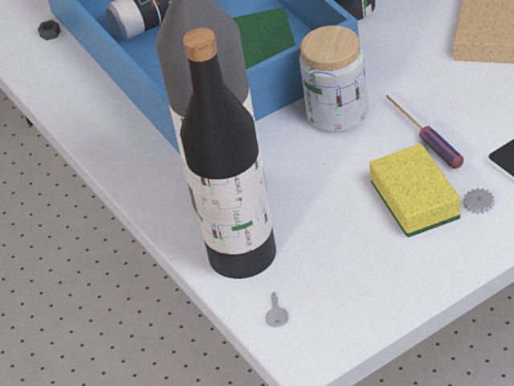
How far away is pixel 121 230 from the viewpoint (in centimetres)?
244.3

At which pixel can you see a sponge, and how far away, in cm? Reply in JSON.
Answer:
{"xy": [414, 190], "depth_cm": 146.1}

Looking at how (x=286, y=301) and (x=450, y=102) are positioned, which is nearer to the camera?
(x=286, y=301)

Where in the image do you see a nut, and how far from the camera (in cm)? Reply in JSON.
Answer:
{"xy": [49, 30], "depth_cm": 179.5}

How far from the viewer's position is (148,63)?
1.73m

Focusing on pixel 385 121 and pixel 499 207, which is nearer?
pixel 499 207

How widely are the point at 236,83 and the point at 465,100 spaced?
1.138ft

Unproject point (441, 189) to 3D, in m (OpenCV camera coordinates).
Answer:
(0.201, -0.004, 1.456)

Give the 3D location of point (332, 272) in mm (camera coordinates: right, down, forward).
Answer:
(82, 85, 1436)

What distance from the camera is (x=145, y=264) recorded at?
2.37 m

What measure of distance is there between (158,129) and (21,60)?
0.26m

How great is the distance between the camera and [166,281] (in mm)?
2337

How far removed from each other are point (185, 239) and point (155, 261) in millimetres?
883

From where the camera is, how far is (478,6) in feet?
5.53

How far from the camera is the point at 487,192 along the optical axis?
1480mm

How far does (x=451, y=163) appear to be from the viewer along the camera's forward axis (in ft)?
4.96

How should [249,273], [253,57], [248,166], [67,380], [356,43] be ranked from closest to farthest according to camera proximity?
[248,166] → [249,273] → [356,43] → [253,57] → [67,380]

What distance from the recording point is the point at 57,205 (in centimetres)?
251.3

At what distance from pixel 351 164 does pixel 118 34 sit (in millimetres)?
401
